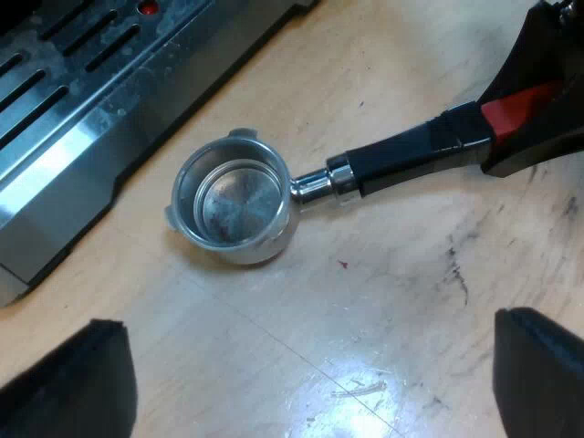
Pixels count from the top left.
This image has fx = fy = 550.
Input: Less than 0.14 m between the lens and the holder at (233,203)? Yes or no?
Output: No.
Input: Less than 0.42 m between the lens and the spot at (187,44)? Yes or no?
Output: Yes.
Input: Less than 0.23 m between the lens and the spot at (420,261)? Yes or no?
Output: No.
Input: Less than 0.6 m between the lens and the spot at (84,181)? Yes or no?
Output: Yes.
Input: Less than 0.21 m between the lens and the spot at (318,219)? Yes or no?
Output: No.
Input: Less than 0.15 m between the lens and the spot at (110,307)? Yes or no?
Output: No.
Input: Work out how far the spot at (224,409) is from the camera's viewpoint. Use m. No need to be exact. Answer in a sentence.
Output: From where the picture was taken, the spot at (224,409) is about 0.27 m away.
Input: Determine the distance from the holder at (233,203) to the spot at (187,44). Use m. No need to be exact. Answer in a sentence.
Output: The actual distance between the holder at (233,203) and the spot at (187,44) is close to 0.08 m.
